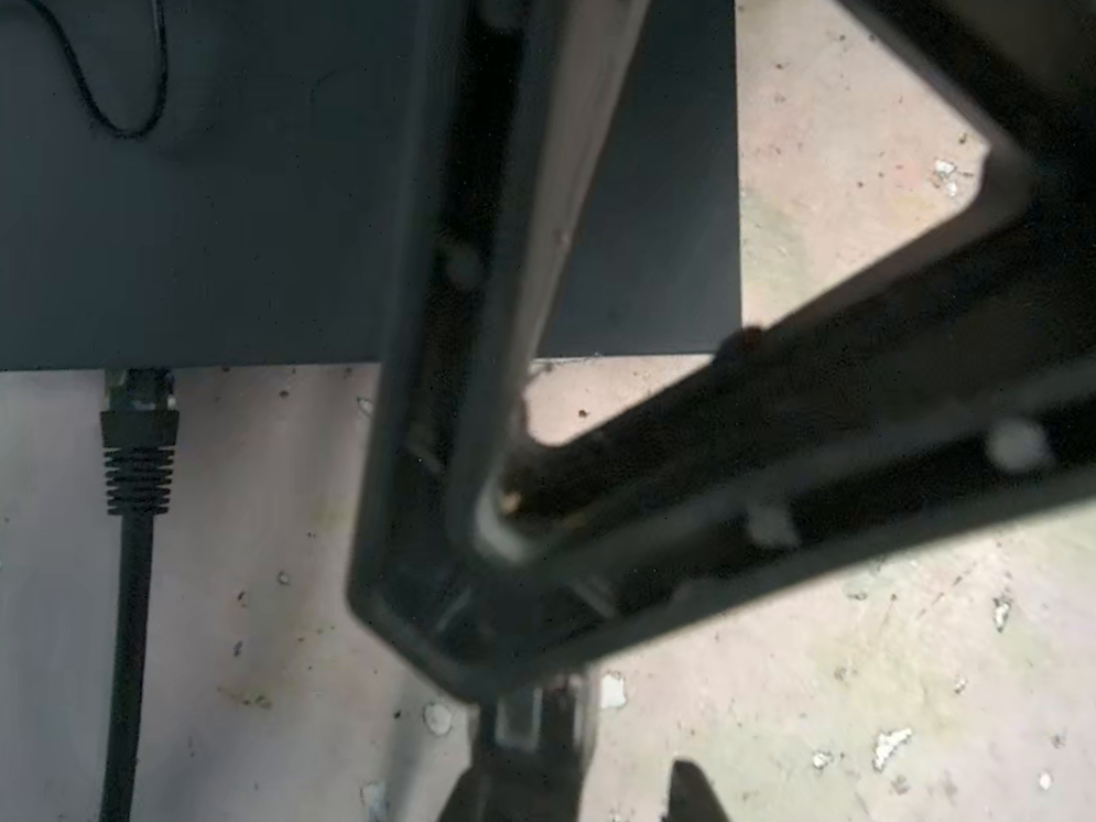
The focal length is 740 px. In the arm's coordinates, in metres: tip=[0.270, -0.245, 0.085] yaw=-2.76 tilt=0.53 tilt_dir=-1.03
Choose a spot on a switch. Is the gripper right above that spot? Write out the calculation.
Switch: at (231, 106)
Spot straight below the gripper: (569, 798)
Gap right in the image ~ -0.075 m
Gap up in the image ~ 0.106 m
Image right, in the arm's axes = (cos(yaw), sin(yaw)) = (cos(-2.76), sin(-2.76)) = (-0.928, -0.372)
Image up, in the arm's axes = (-sin(yaw), cos(yaw)) = (0.372, -0.928)
Move = gap right * image right + gap up * image up = -0.075 * (-0.928, -0.372) + 0.106 * (0.372, -0.928) = (0.109, -0.070) m
New position = tip + move = (0.270, -0.245) + (0.109, -0.070) = (0.379, -0.315) m
Length of the move = sqrt(0.109**2 + (-0.070)**2) = 0.130 m
Lined up (within 0.02 m)? 0.130 >= 0.02, so no
